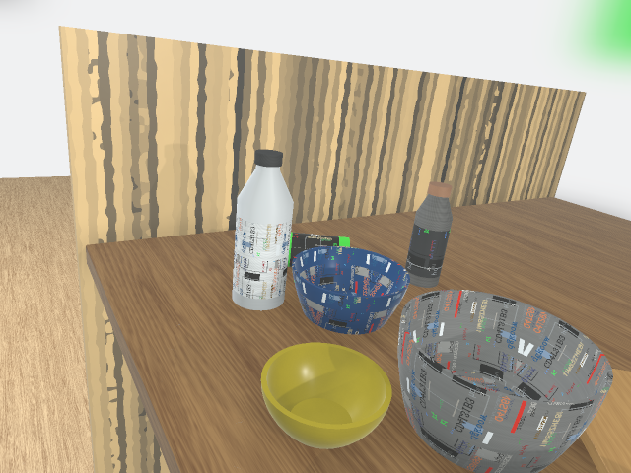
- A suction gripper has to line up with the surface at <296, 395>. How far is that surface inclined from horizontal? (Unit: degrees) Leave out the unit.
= 47
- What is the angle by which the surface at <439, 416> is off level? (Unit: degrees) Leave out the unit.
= 78
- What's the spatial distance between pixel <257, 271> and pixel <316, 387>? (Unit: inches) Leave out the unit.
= 6.3
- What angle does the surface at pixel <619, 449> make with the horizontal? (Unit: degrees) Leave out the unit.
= 0
